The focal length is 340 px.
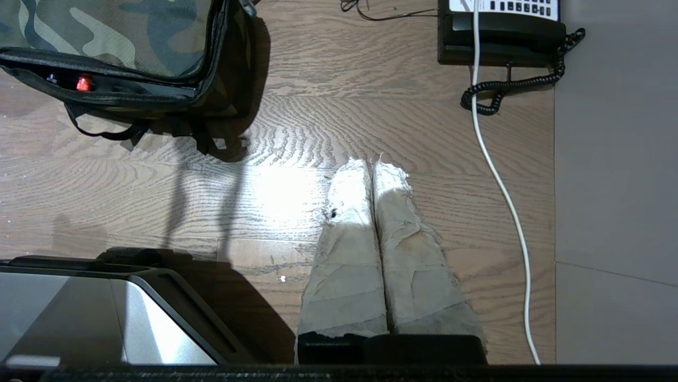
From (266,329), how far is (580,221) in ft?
1.839

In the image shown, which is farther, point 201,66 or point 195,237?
point 195,237

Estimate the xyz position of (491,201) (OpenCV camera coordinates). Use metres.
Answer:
(0.272, 0.015, 0.622)

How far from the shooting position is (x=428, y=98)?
635 millimetres

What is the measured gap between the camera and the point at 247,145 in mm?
627

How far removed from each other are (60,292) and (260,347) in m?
0.337

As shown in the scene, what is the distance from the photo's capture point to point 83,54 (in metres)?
0.461

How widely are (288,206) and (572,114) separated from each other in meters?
0.515

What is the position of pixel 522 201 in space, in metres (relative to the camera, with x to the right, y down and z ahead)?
(0.330, 0.014, 0.623)

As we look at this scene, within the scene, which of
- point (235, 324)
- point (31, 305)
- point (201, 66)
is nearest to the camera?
point (31, 305)

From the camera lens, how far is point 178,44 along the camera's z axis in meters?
0.461

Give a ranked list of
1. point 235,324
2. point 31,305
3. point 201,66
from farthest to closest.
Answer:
point 235,324 > point 201,66 > point 31,305

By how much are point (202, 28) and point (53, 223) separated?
1.504 ft

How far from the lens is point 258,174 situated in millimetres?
623

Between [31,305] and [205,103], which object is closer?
[31,305]

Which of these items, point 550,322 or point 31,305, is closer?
point 31,305

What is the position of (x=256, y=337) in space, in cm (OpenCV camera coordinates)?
(-15.0, 25.5, 60.4)

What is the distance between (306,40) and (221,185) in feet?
1.028

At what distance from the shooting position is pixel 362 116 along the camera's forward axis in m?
0.632

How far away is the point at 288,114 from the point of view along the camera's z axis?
0.631 meters

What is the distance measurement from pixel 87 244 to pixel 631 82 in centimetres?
90.0

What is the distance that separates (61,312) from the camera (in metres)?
0.357

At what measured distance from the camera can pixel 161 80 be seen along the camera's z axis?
1.532 ft
